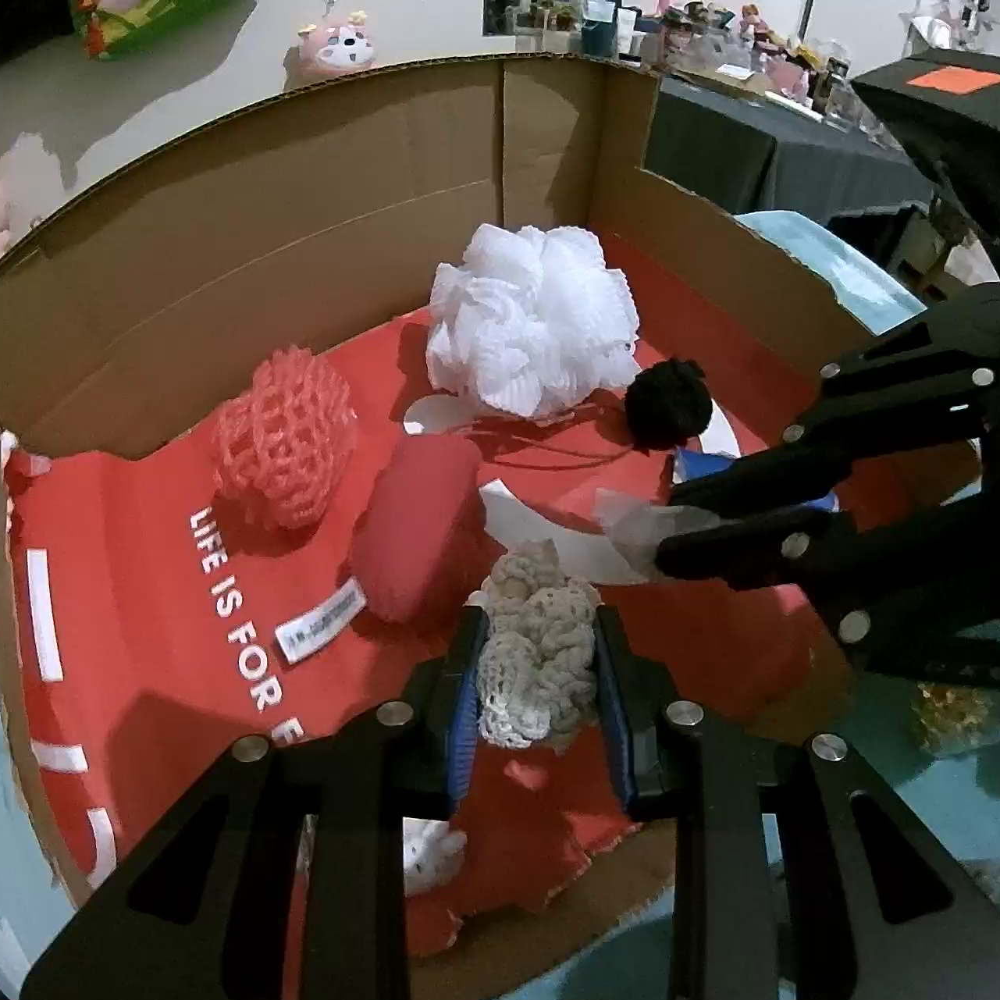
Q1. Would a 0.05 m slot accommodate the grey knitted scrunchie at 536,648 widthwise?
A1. Yes.

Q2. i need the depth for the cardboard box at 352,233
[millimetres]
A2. 188 mm.

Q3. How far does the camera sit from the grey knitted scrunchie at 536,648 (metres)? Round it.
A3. 0.11 m.

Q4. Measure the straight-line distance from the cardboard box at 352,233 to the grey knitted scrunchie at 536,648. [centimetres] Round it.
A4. 20 cm.

